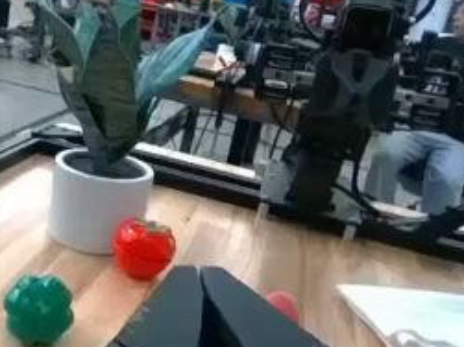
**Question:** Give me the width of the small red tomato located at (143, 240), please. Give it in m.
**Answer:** around 0.053 m

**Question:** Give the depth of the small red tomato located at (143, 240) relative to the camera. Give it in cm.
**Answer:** around 51.6 cm

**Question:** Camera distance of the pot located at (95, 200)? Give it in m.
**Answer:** around 0.545 m

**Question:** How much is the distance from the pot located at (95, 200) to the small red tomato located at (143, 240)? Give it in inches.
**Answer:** around 2.5 in

